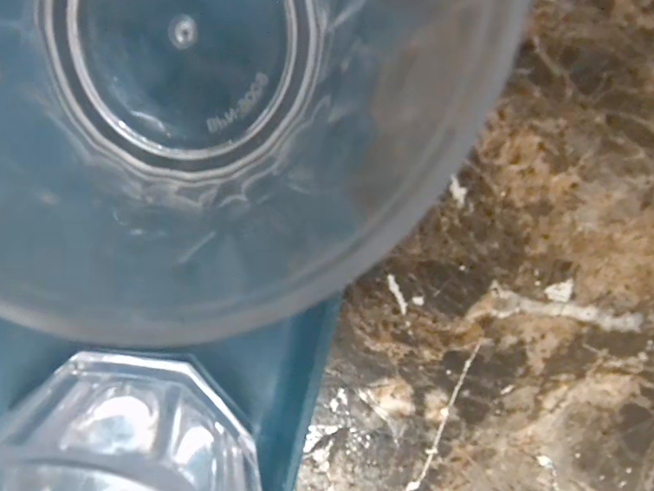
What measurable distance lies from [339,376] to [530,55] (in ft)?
0.276

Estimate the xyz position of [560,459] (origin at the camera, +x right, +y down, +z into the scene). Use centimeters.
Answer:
(6.4, 5.6, 16.3)

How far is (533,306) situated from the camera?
15.4 centimetres

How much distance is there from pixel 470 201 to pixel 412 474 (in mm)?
71

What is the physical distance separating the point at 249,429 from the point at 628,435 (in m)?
0.105

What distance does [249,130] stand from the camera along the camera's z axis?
0.132 metres

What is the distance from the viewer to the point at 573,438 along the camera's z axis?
0.162 metres

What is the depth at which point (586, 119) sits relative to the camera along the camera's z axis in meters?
0.147

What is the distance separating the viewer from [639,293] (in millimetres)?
157

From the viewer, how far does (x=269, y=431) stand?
0.144 metres

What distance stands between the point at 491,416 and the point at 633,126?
7.5 cm

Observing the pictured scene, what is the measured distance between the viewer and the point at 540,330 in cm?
15.5

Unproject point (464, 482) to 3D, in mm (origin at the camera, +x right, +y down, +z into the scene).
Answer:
(38, 63, 161)

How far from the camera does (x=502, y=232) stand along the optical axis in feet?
0.490

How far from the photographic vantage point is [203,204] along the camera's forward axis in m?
0.133

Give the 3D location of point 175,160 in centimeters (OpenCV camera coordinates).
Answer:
(-3.4, -1.7, 13.1)

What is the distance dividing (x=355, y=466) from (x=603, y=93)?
0.106 meters
